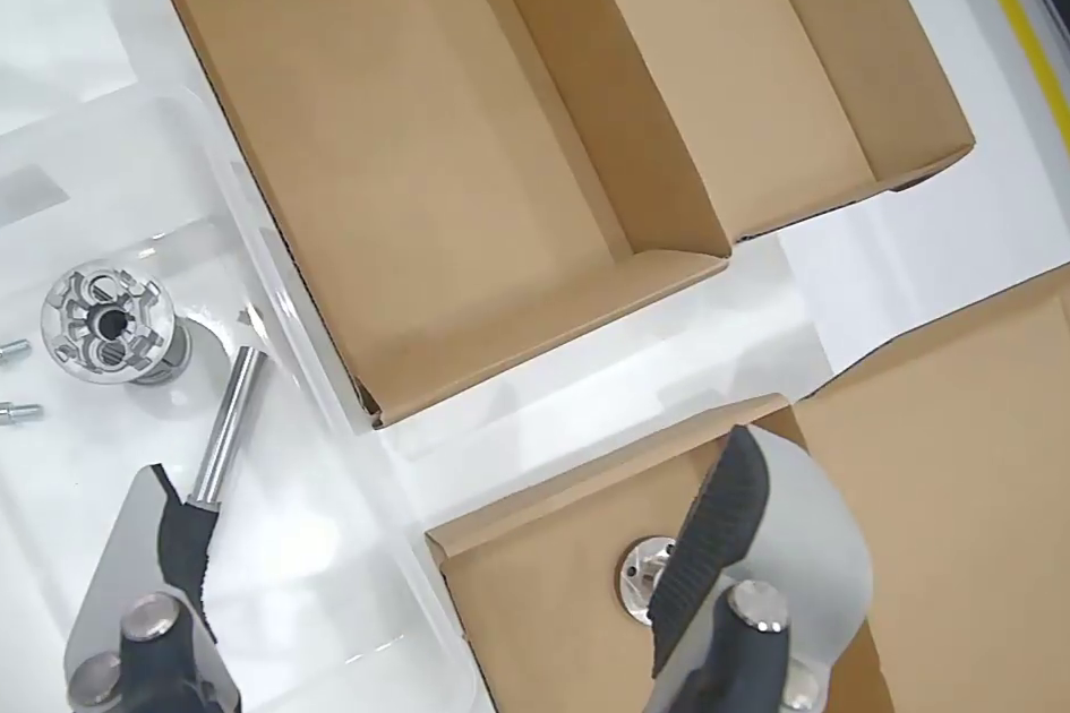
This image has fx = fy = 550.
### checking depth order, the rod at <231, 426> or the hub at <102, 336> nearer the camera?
the hub

